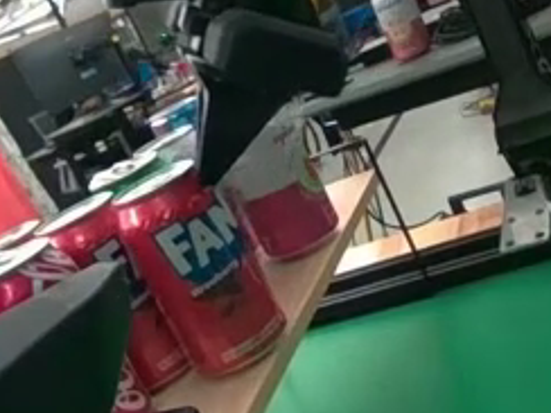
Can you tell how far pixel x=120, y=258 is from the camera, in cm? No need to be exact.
45cm

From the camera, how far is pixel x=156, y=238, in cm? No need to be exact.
41cm

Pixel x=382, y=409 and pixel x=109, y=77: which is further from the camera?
pixel x=109, y=77

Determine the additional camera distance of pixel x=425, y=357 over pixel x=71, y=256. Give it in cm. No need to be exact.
21cm

